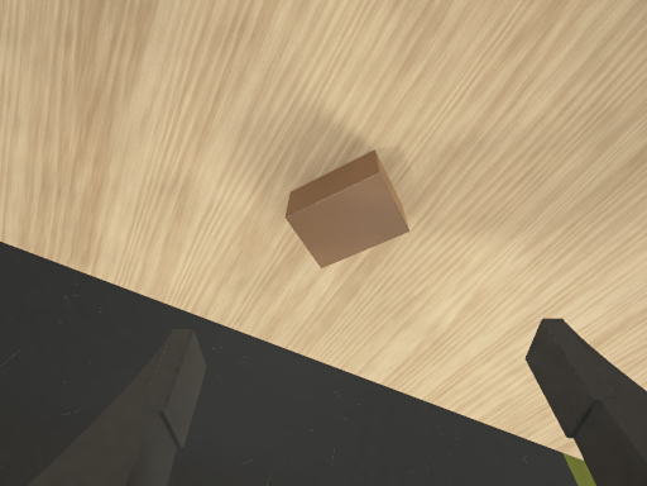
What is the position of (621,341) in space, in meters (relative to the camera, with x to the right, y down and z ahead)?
(0.188, 0.062, 0.240)

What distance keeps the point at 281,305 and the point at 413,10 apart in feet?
0.534

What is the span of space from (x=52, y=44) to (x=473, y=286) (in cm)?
22.8

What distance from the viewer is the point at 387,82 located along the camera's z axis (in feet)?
0.508

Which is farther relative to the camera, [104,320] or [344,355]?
[104,320]

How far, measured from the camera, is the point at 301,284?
0.717ft

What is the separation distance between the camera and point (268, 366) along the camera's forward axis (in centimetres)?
45.4

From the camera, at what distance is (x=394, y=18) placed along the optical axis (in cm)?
14.2

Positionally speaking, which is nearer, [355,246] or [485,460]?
[355,246]

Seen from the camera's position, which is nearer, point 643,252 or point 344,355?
point 643,252

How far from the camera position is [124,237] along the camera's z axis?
0.202m

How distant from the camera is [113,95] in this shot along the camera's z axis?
0.160 m

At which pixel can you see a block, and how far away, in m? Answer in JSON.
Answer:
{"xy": [346, 210], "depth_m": 0.161}

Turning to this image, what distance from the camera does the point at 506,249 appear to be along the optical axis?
0.660ft

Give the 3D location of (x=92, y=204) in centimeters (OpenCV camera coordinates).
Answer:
(-11.6, -1.9, 19.1)

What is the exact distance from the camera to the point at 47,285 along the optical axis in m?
0.390

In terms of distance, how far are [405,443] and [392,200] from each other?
419 millimetres

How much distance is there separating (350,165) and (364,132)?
15mm
